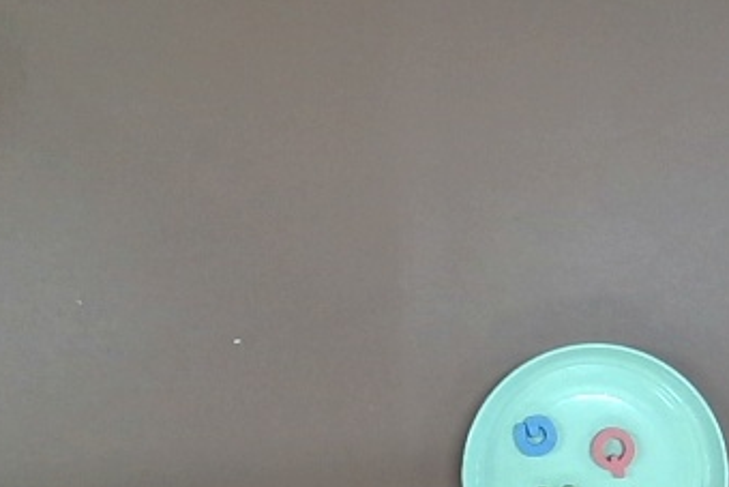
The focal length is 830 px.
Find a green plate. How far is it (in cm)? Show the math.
Pixel: (597, 453)
Endpoints: (464, 476), (727, 476)
Span in pixels = 727 − 464 = 263 px
Actual span ≈ 19.6 cm
Depth = focal length × actual span / span in pixels = 830 × 19.6 / 263 = 61.9 cm
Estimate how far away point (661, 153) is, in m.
0.643
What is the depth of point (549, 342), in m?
0.645
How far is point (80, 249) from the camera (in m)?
0.665
